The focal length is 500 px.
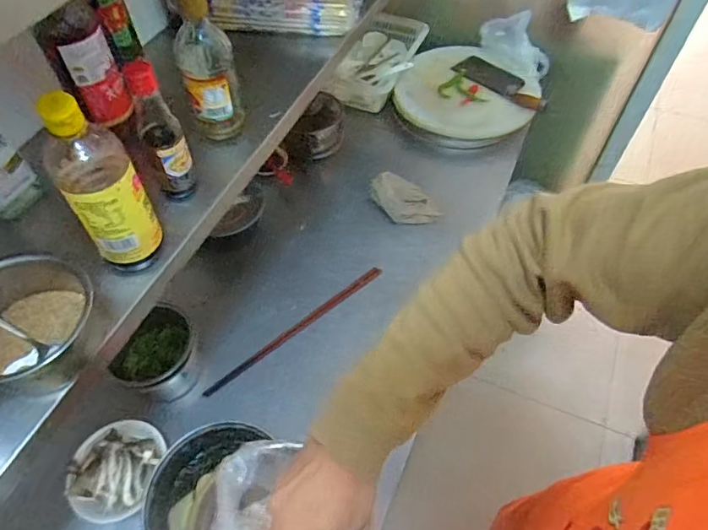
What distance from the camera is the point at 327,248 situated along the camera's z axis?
3.486 ft

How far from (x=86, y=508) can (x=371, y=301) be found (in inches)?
22.44

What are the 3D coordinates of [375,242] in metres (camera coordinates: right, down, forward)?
(0.047, -0.048, 1.072)

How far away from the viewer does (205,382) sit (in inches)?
34.81

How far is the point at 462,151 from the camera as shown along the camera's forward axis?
124.0 centimetres

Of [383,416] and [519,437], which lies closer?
[383,416]

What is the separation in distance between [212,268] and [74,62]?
1.703ft

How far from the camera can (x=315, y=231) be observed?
1.087 meters

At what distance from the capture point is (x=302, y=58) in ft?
2.821

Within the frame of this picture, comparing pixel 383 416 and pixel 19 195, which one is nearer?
pixel 383 416

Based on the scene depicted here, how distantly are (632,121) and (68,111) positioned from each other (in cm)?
162.0

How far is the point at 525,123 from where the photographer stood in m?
1.234

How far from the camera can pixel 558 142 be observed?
1583 millimetres

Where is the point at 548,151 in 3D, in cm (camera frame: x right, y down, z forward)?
(63.6, -37.1, 161.7)

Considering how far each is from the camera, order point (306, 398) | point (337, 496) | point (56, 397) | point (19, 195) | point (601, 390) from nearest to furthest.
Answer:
1. point (337, 496)
2. point (56, 397)
3. point (19, 195)
4. point (306, 398)
5. point (601, 390)

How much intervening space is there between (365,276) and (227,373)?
0.331 m

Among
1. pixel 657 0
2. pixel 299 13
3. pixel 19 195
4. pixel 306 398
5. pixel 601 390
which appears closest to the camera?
pixel 19 195

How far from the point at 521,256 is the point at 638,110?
138.7 centimetres

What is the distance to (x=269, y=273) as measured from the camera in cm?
103.1

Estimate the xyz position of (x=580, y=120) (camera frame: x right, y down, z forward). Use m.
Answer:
(0.690, -0.440, 1.506)

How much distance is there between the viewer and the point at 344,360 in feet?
2.924

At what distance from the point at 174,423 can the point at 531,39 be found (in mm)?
1249

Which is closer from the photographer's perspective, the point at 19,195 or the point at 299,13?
the point at 19,195
